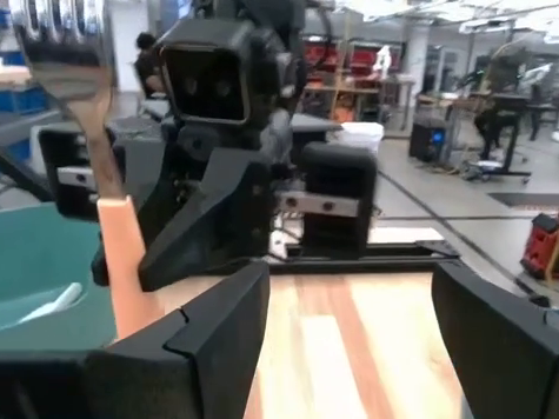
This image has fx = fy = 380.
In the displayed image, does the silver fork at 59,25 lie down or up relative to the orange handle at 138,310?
up
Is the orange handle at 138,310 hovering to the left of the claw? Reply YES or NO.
YES
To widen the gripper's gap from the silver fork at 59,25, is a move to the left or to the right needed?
right
